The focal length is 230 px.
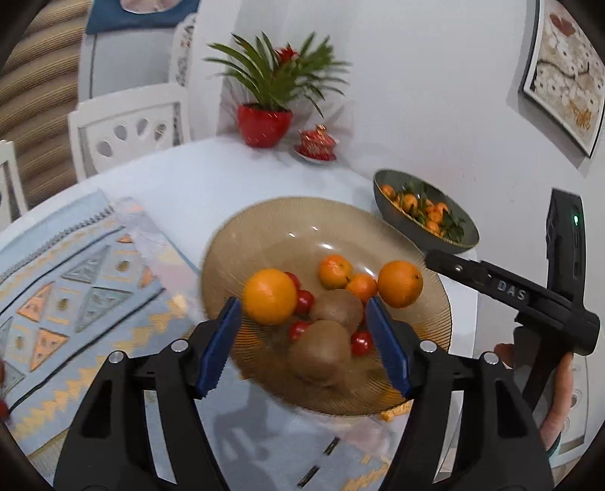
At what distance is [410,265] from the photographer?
0.23 meters

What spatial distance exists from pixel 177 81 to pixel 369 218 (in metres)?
0.80

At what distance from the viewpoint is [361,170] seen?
2.072 feet

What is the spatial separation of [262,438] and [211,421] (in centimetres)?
4.5

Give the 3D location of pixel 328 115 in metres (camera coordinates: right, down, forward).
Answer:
(0.076, -0.366, 0.604)

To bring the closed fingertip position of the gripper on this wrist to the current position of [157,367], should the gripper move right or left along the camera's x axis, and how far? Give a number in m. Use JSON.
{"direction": "left", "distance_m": 0.047}

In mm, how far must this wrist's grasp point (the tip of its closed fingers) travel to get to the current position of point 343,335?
77

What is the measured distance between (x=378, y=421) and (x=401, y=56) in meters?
0.70

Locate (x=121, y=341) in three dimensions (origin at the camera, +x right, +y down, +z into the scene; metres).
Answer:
(-0.179, 0.098, 0.163)

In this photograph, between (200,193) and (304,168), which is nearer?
(200,193)

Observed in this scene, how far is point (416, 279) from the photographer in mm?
216

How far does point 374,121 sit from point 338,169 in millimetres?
171

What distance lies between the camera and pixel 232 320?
9.7 centimetres

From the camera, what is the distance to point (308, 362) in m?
0.17

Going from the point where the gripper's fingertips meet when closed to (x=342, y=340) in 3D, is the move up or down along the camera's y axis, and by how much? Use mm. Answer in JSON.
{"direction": "down", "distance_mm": 47}

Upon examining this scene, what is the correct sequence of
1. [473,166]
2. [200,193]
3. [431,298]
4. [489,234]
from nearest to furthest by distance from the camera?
1. [431,298]
2. [200,193]
3. [473,166]
4. [489,234]

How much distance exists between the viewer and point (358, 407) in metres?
0.15

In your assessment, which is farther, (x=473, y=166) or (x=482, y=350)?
(x=482, y=350)

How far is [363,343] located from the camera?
223 millimetres

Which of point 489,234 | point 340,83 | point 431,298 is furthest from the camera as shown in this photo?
point 340,83

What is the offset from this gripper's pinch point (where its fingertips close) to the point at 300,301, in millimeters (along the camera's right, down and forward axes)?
(-2, 29, 113)

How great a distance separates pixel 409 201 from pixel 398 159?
19.8cm

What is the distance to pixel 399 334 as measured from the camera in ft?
0.27

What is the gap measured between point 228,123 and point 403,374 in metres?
0.75

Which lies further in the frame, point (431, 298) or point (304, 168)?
point (304, 168)

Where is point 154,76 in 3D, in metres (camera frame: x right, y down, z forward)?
(-0.658, -0.736, 0.682)

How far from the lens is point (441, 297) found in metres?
0.24
